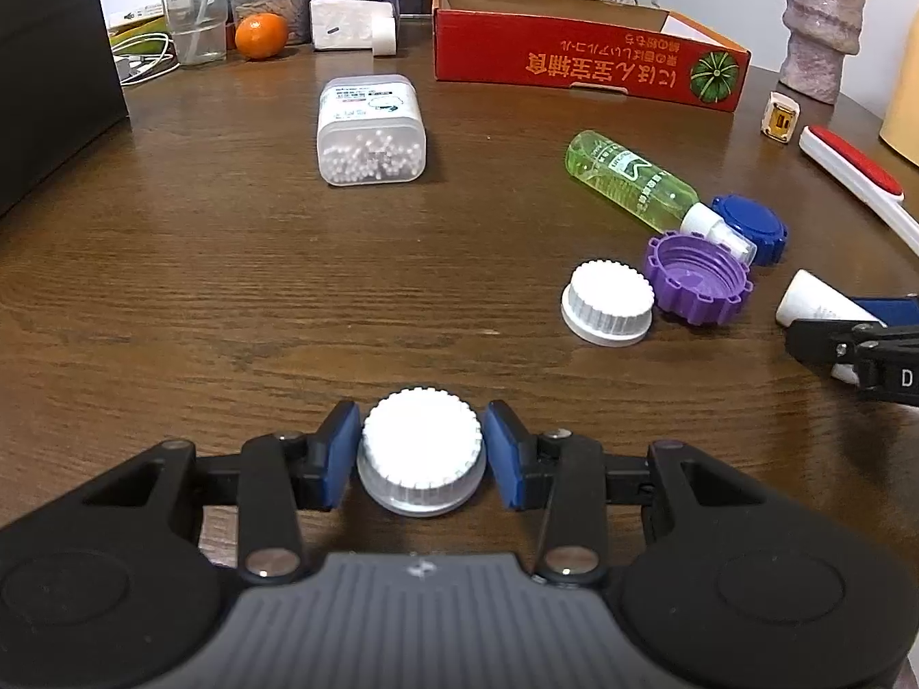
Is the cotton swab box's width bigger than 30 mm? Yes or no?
Yes

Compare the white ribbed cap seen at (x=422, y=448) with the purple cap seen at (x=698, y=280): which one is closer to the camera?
The white ribbed cap

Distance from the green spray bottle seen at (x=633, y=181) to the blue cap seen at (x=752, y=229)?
Approx. 77 mm

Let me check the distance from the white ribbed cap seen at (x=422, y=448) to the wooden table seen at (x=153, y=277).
Approx. 175 mm

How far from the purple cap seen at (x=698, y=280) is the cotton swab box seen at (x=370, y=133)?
Approx. 193 mm

